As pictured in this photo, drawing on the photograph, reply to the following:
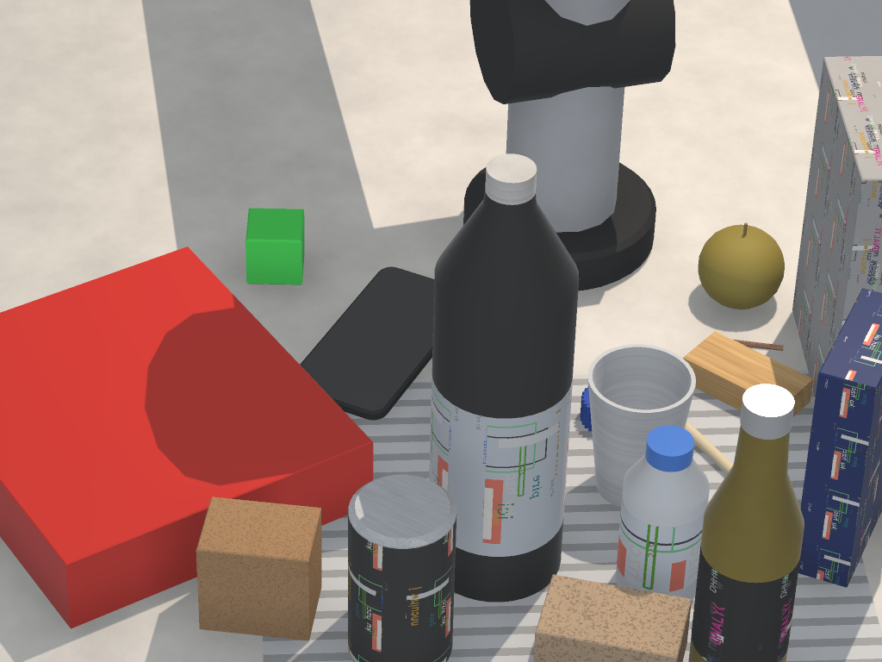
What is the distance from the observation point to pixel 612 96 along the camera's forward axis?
2.045m

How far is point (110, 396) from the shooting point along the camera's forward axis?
6.262 ft

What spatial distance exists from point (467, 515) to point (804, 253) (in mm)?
381

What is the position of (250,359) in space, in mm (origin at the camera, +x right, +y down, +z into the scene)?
(-130, 19, 1943)

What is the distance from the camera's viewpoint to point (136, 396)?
190.9 cm

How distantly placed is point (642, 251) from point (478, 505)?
385mm

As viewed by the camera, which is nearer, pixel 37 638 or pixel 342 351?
pixel 37 638

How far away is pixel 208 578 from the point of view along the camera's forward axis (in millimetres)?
1788

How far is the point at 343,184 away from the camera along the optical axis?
220.4 cm

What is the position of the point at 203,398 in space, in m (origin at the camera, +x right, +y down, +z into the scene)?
(-0.159, 0.045, 1.909)

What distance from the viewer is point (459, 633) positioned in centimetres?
181.9

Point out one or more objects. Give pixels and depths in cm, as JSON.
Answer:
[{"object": "bottle", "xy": [504, 387], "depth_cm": 173.1}, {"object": "block", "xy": [742, 371], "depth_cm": 200.1}]

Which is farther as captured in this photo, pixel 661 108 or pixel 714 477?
pixel 661 108

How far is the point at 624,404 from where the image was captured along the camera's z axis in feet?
6.317

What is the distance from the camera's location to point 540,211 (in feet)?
5.585

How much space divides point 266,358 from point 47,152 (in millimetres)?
377

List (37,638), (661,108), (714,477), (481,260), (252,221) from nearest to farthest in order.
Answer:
(481,260) → (37,638) → (714,477) → (252,221) → (661,108)

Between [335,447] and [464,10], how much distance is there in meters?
0.642
